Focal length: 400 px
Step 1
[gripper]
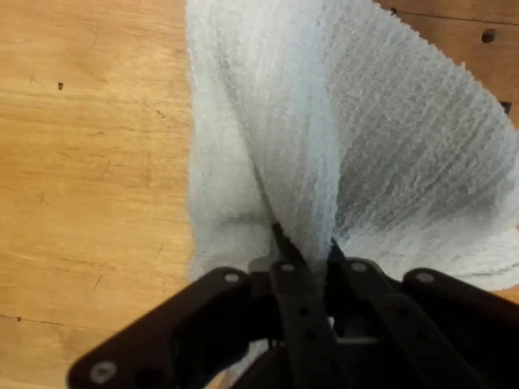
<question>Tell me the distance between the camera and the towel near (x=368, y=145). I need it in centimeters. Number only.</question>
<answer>17.2</answer>
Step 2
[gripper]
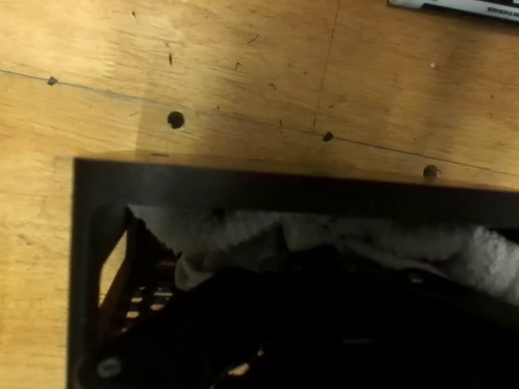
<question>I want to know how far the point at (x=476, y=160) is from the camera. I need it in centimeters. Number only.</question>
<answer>26.0</answer>
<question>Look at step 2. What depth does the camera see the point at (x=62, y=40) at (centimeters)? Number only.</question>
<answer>20.6</answer>
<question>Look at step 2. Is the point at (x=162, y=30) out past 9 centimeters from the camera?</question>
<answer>Yep</answer>
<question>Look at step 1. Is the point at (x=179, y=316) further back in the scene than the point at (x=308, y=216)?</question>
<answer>Nope</answer>
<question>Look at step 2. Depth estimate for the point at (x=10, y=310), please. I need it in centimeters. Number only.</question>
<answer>21.8</answer>
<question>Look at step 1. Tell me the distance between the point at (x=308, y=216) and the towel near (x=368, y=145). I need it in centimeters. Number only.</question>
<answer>4.6</answer>
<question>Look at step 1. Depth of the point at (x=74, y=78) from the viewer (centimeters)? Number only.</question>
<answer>30.4</answer>
